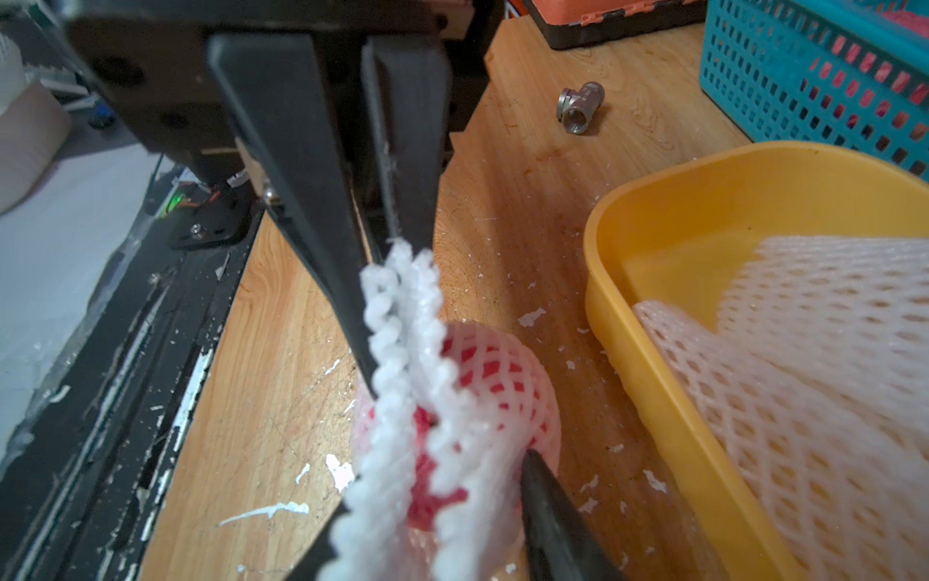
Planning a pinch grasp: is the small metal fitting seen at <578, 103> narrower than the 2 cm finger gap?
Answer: No.
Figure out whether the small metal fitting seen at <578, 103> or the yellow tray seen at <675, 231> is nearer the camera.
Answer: Out of the yellow tray seen at <675, 231> and the small metal fitting seen at <578, 103>, closest to the camera is the yellow tray.
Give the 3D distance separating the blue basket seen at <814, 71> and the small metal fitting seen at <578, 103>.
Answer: The vector from the blue basket seen at <814, 71> to the small metal fitting seen at <578, 103> has a length of 15.4 cm.
